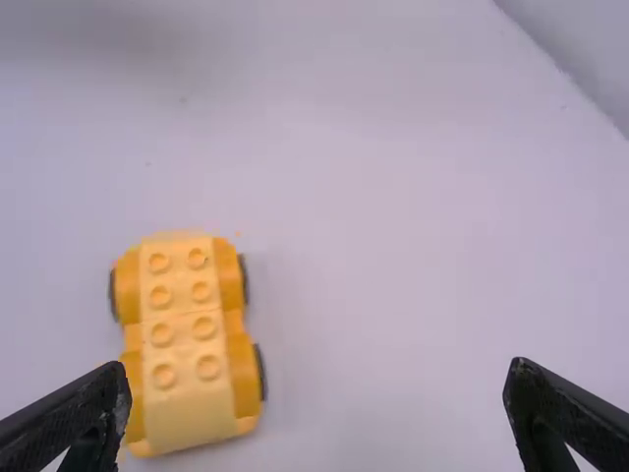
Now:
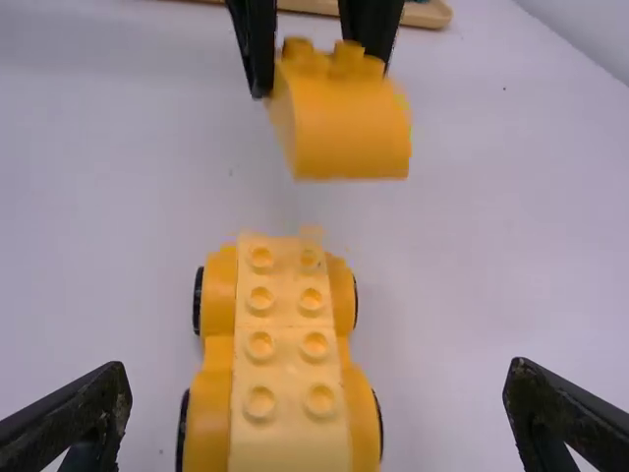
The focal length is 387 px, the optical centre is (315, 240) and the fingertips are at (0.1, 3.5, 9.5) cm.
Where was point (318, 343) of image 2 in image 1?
[207, 323]
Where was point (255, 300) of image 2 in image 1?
[155, 298]
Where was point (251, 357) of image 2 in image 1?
[154, 343]
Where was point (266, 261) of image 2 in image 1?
[162, 264]
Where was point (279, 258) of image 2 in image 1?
[173, 260]
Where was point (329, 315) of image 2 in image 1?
[216, 299]
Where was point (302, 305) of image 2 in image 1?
[193, 296]
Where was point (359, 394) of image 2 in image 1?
[241, 354]
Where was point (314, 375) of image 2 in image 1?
[203, 348]
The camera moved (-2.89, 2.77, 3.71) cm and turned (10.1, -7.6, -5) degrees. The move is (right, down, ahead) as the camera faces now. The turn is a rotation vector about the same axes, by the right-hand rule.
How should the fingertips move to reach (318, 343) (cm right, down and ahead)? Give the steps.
Same point in image 1: (207, 323)
Lens distortion: small
With the camera's turn undone = (207, 323) rotated by (-10.1, 7.6, 5) degrees = (247, 386)
Parallax in x = 247 - 318 = -71 px
Pixels from centre = 247 - 315 = -68 px
Depth = (focal length * move right - pixels from centre * move ahead) / parallax = (387 * (-2.89) - (-68) * 3.71) / (-71) = (-1118.43 - (-252.28)) / (-71) = -866.15 / (-71) = 12.2 cm
Right of the camera = (x - centre x) * depth / focal length = (318 - 315) * 12.2 / 387 = 0.1 cm
Down from the camera = (y - centre y) * depth / focal length = (343 - 240) * 12.2 / 387 = 3.2 cm
Offset = (right, down, depth) - fingertips = (0.1, 3.2, 12.2) - (0.1, 3.5, 9.5) = (0.0, -0.3, 2.7) cm
Would the fingertips close on that exact spot? no
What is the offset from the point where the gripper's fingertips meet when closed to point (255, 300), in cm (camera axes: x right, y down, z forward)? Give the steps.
Same point in image 1: (155, 298)
Lens distortion: small
With the camera's turn undone = (155, 298) rotated by (-10.1, 7.6, 5) degrees = (200, 354)
Parallax in x = 200 - 255 = -55 px
Pixels from centre = 200 - 315 = -115 px
Depth = (focal length * move right - pixels from centre * move ahead) / parallax = (387 * (-2.89) - (-115) * 3.71) / (-55) = (-1118.43 - (-426.65)) / (-55) = -691.78 / (-55) = 12.6 cm
Right of the camera = (x - centre x) * depth / focal length = (255 - 315) * 12.6 / 387 = -2.0 cm
Down from the camera = (y - centre y) * depth / focal length = (300 - 240) * 12.6 / 387 = 2.0 cm
Offset = (right, down, depth) - fingertips = (-2.0, 2.0, 12.6) - (0.1, 3.5, 9.5) = (-2.1, -1.5, 3.1) cm
Would the fingertips close on that exact spot? no
